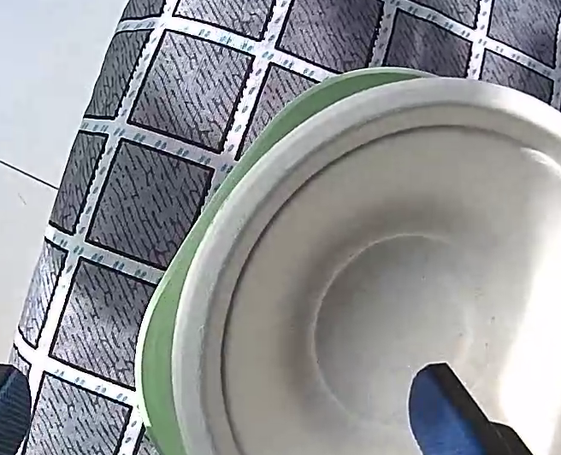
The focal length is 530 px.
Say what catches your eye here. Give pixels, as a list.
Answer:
- green plate (162, 370)

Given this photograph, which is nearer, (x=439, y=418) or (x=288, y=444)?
(x=439, y=418)

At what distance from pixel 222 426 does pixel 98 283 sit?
7.9 centimetres

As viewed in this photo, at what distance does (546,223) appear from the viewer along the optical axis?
5.50 inches

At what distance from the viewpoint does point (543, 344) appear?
0.148m

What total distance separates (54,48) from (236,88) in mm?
741

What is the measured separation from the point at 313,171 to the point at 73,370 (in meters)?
0.114

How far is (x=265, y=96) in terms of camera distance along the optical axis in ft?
0.591

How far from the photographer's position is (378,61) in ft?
0.612

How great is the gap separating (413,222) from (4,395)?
119 millimetres

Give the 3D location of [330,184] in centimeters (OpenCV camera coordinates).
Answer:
(1.2, -1.0, 12.9)

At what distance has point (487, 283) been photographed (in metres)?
0.159

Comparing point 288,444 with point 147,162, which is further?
point 147,162

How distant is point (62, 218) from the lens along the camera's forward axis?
175mm

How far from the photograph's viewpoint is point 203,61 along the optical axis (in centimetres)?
17.7

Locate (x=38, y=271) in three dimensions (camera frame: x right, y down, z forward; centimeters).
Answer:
(-8.9, 1.7, 18.1)

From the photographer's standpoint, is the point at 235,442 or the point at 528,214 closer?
the point at 235,442

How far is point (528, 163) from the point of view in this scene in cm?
13.1
